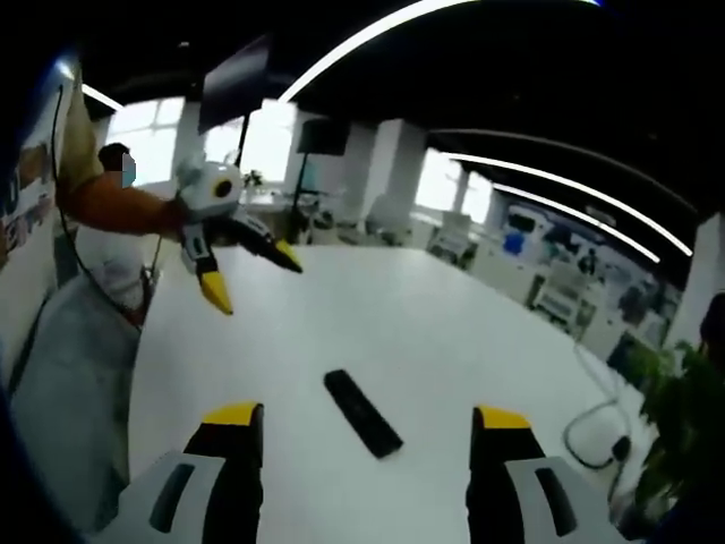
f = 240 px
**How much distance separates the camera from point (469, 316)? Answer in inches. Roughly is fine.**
~25 inches

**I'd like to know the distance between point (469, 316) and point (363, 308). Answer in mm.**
~319 millimetres

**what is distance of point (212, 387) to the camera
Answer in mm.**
~263 millimetres

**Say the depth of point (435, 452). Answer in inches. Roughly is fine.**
~10 inches

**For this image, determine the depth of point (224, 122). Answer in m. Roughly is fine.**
~0.67 metres

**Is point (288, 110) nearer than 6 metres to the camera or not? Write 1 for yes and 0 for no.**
1

